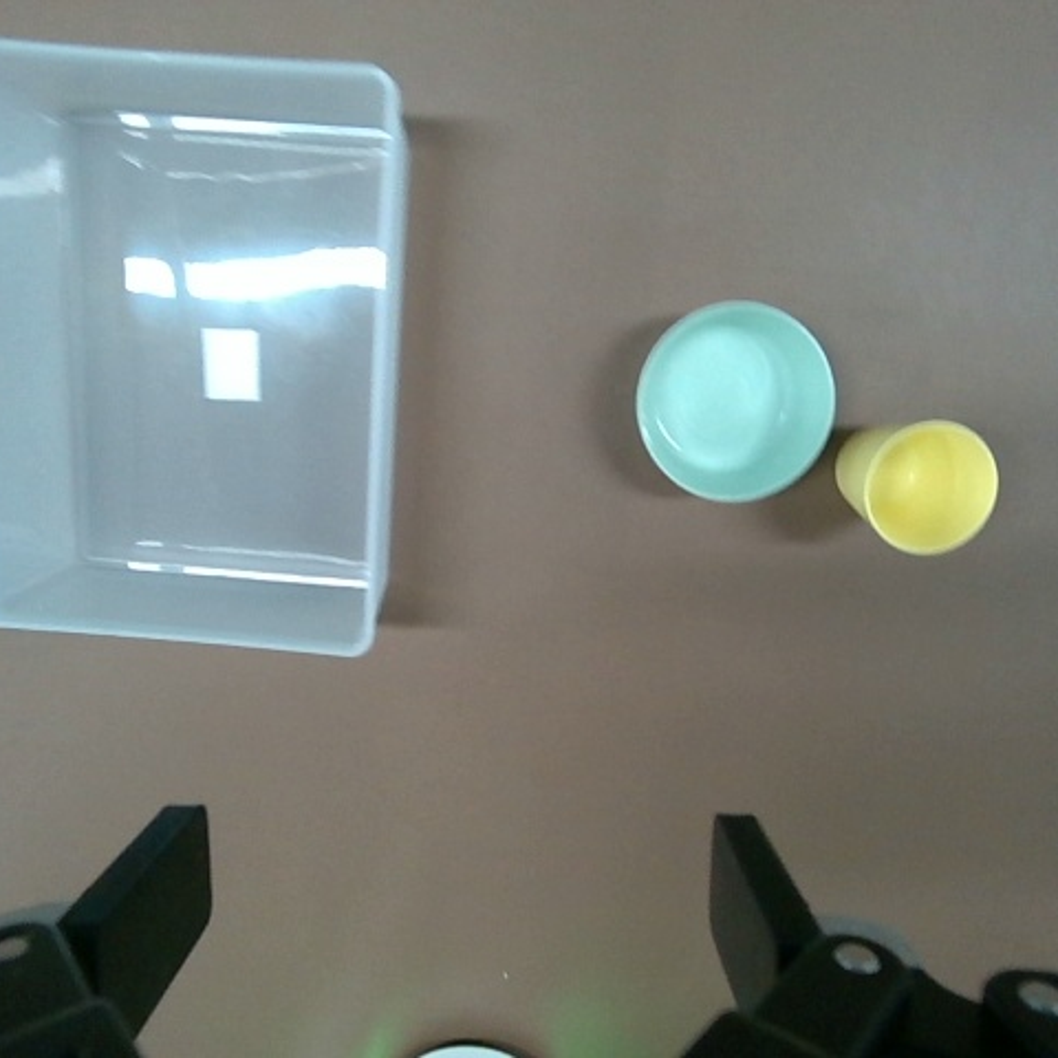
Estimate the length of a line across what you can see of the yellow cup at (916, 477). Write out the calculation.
Actual size ≈ 7.7 cm
Edge pixels: (916, 424), (916, 554)
Size in the image = 554 - 424 = 130 px
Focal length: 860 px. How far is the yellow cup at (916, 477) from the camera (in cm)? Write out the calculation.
Depth = focal length * actual size / size in the image = 860 * 7.7 / 130 = 50.9 cm
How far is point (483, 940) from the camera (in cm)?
65.3
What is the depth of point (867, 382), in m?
0.56
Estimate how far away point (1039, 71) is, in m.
0.52
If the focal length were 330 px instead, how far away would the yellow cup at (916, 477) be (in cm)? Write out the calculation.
Depth = focal length * actual size / size in the image = 330 * 7.7 / 130 = 19.5 cm
